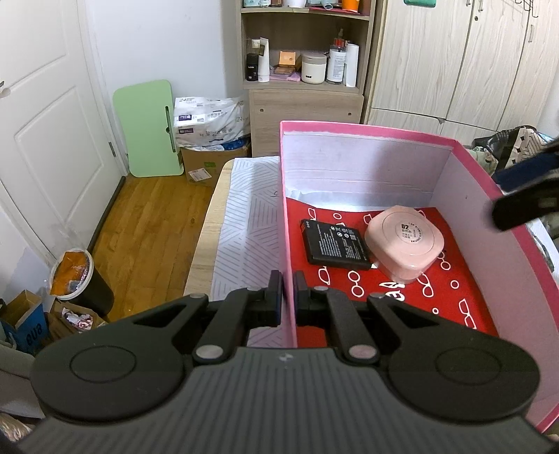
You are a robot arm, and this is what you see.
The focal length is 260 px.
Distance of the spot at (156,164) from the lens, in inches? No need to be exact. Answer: ~56 inches
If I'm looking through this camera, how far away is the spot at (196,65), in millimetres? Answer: ~1116 millimetres
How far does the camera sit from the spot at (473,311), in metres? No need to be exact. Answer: ~0.19 metres
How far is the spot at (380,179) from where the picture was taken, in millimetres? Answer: ~281 millimetres
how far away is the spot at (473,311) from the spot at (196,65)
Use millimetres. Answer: ~1414 millimetres
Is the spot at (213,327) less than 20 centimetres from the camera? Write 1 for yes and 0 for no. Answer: 1
